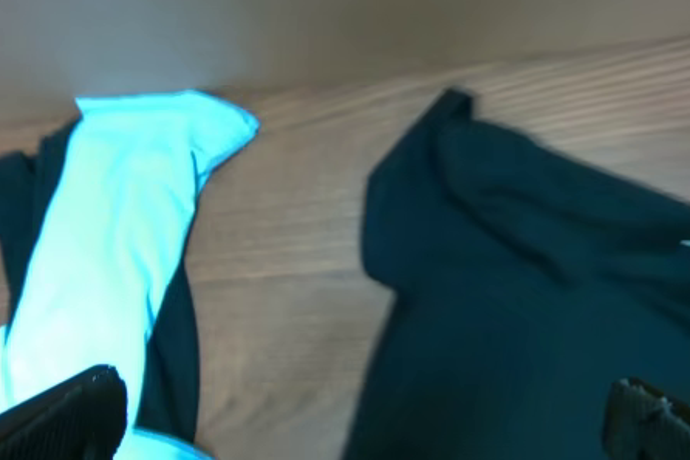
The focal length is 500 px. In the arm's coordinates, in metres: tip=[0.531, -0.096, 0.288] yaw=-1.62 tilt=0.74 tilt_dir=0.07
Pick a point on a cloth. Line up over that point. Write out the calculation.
Cloth: pixel (152, 143)
Spot straight below the gripper: (408, 367)
Error right in the image ≈ -0.208 m
Error up in the image ≈ 0.176 m
Image right, in the arm's axes = (cos(yaw), sin(yaw)) = (cos(-1.62), sin(-1.62)) = (-0.049, -0.999)
Image up, in the arm's axes = (-sin(yaw), cos(yaw)) = (0.999, -0.049)
Move = error right × image right + error up × image up = -0.208 × (-0.049, -0.999) + 0.176 × (0.999, -0.049) = (0.186, 0.199) m
New position = tip + move = (0.531, -0.096) + (0.186, 0.199) = (0.717, 0.103) m
Distance to move = √(0.186² + 0.199²) = 0.272 m
Lined up before the move (within 0.02 m)? 0.272 ≥ 0.02, so no
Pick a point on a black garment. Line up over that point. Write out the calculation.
Black garment: pixel (560, 299)
Spot straight below the gripper: (408, 367)
Error right in the image ≈ 0.113 m
Error up in the image ≈ 0.050 m
Image right, in the arm's axes = (cos(yaw), sin(yaw)) = (cos(-1.62), sin(-1.62)) = (-0.049, -0.999)
Image up, in the arm's axes = (-sin(yaw), cos(yaw)) = (0.999, -0.049)
Move = error right × image right + error up × image up = 0.113 × (-0.049, -0.999) + 0.050 × (0.999, -0.049) = (0.044, -0.115) m
New position = tip + move = (0.531, -0.096) + (0.044, -0.115) = (0.575, -0.211) m
Distance to move = √(0.044² + (-0.115)²) = 0.123 m
Lined up before the move (within 0.02 m)? 0.123 ≥ 0.02, so no
